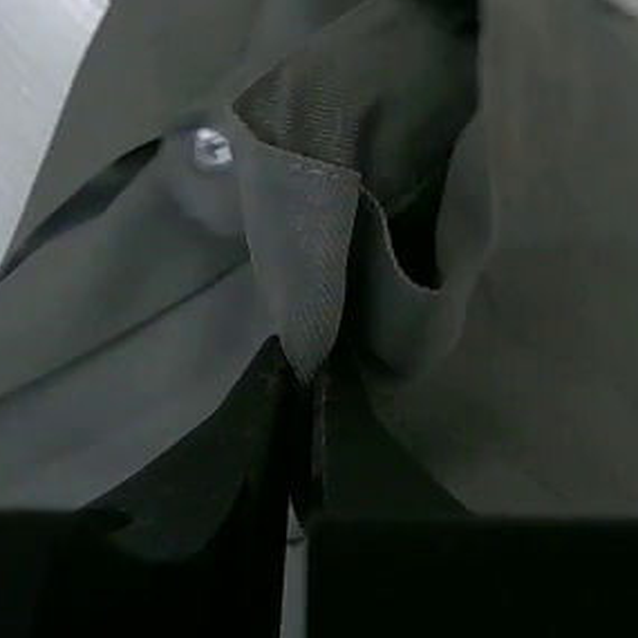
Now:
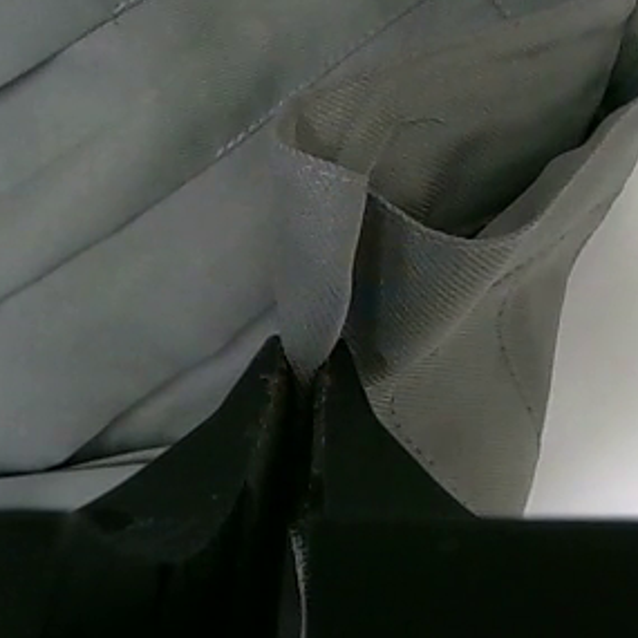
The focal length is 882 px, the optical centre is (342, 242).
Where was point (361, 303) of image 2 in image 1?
moved
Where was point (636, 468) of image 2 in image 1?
hidden
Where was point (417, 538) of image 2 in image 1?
on the gripper
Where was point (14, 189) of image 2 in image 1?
out of view
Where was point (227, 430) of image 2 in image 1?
on the gripper
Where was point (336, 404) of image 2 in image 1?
on the gripper
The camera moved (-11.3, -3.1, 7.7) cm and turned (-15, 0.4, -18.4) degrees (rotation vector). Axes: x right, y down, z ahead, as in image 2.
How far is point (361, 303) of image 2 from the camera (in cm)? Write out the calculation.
In image 1: it moved, so can't triangulate
Estimated depth ≈ 14.0 cm
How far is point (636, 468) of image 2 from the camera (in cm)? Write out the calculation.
In image 1: hidden, so can't triangulate
Estimated depth ≈ 30.5 cm
